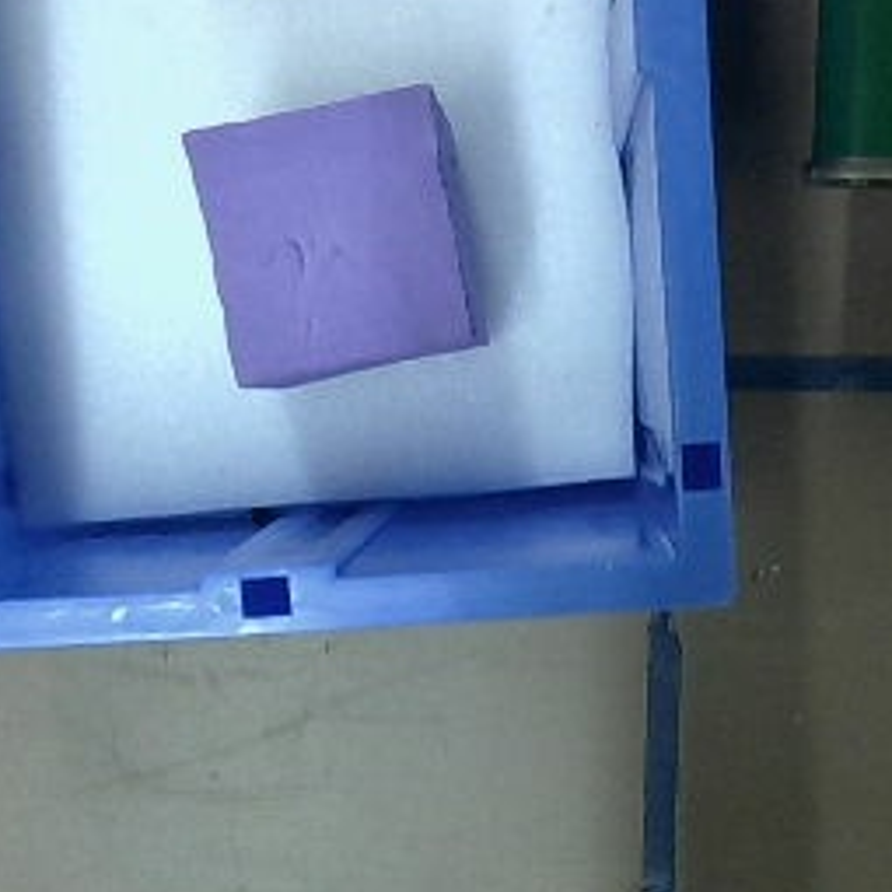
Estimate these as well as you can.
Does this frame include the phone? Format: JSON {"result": false}
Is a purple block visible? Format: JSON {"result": true}
